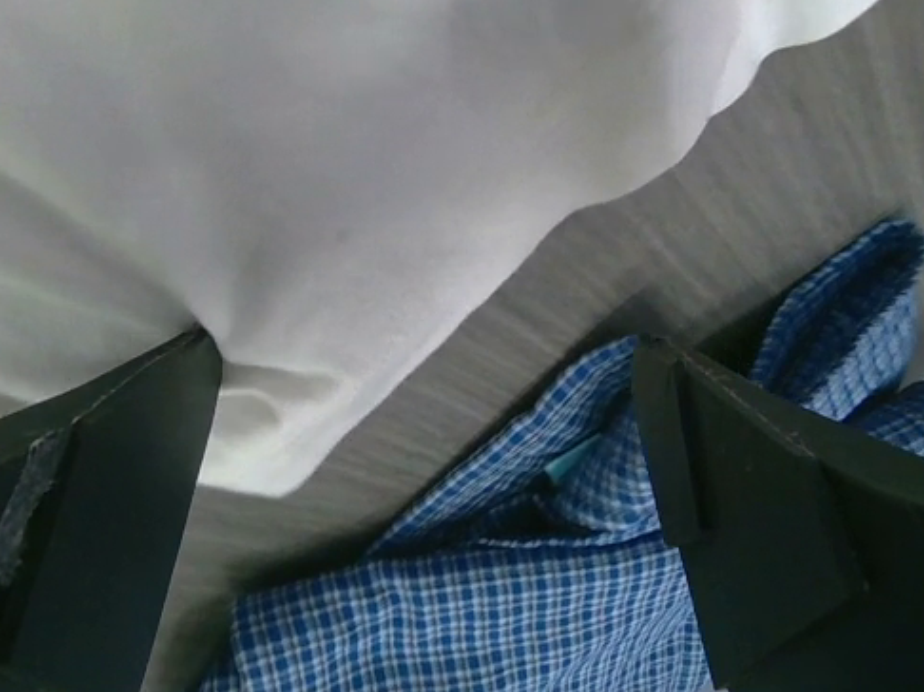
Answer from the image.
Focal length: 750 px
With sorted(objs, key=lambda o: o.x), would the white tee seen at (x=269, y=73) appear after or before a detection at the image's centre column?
before
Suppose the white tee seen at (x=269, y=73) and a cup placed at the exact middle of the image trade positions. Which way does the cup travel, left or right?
left
